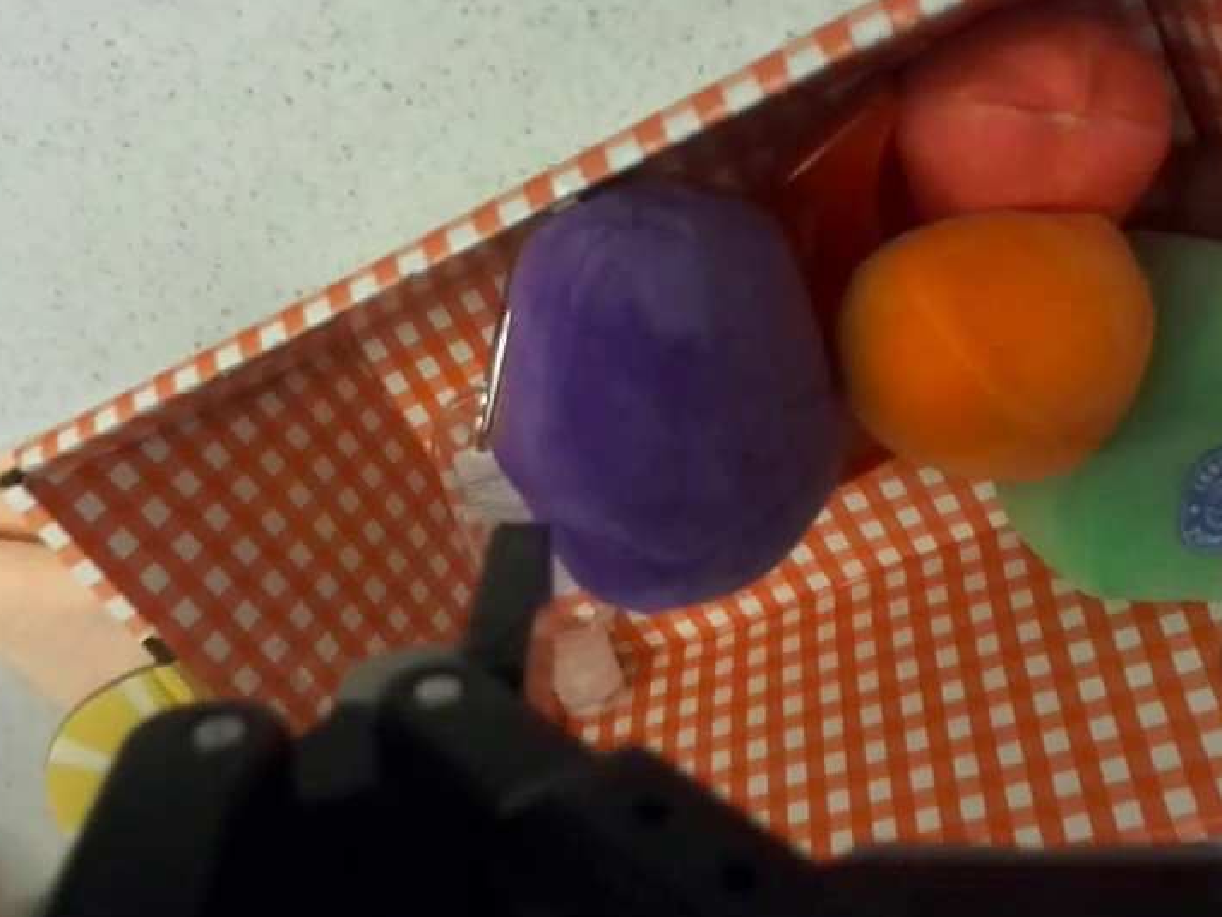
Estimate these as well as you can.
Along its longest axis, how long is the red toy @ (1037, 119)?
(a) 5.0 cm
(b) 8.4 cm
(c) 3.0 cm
a
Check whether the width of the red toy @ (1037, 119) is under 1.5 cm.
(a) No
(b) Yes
a
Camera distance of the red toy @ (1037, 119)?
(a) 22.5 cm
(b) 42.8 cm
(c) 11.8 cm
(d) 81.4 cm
a
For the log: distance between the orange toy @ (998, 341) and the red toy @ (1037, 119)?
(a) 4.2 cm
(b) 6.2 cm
a
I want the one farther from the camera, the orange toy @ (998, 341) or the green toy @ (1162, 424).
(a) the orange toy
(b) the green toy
b
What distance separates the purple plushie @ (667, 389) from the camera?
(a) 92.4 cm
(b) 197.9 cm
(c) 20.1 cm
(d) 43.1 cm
c
